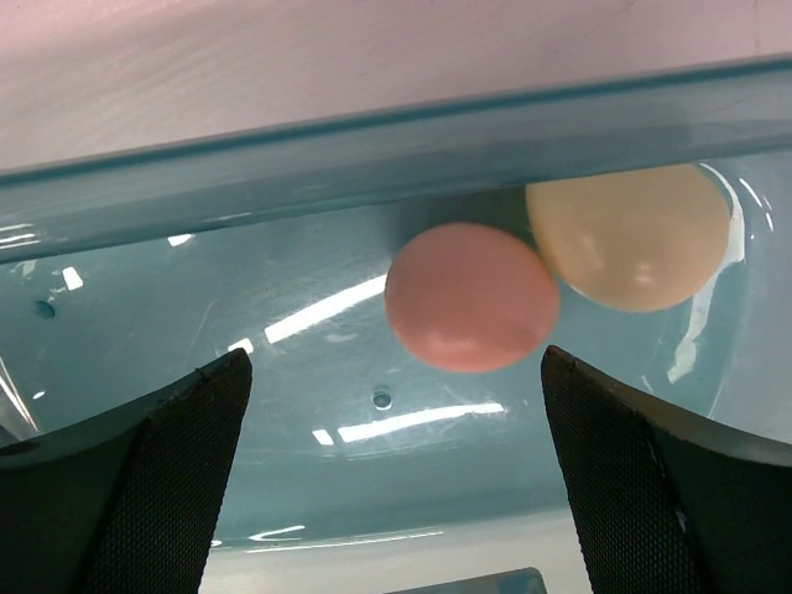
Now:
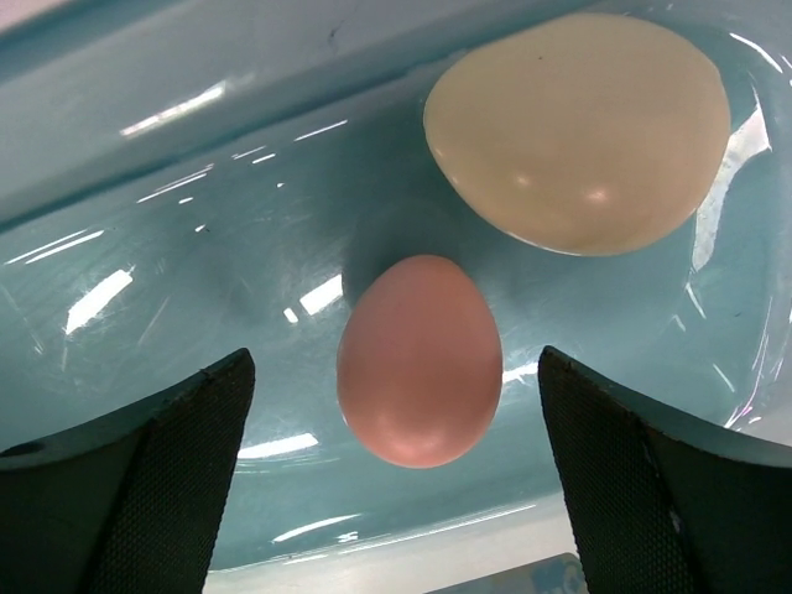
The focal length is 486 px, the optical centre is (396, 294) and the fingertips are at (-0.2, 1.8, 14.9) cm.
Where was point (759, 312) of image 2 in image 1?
[714, 380]
